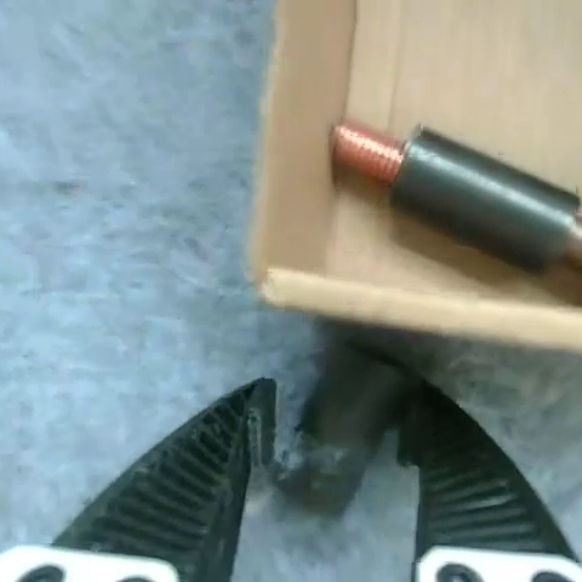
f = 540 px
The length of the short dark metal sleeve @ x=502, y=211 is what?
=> around 0.03 m
